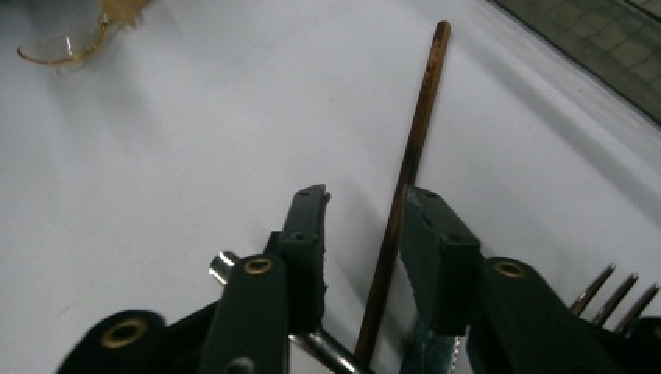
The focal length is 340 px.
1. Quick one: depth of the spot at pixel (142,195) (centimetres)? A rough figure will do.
~15 cm.
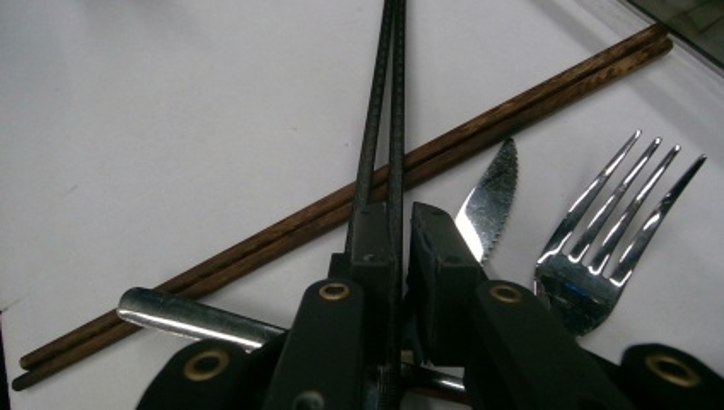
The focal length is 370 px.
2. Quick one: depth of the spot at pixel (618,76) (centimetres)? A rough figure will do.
~14 cm.
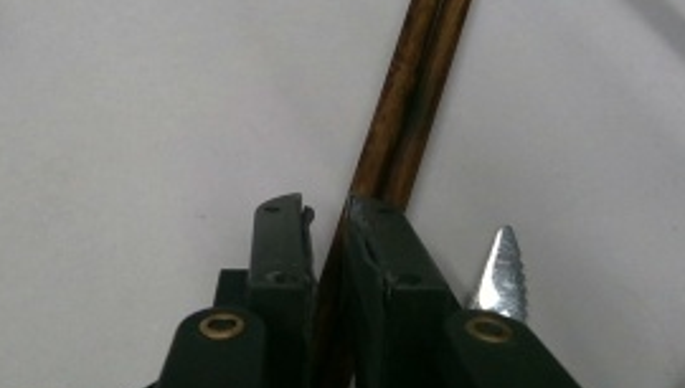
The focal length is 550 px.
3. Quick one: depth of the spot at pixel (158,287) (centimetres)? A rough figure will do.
~12 cm.
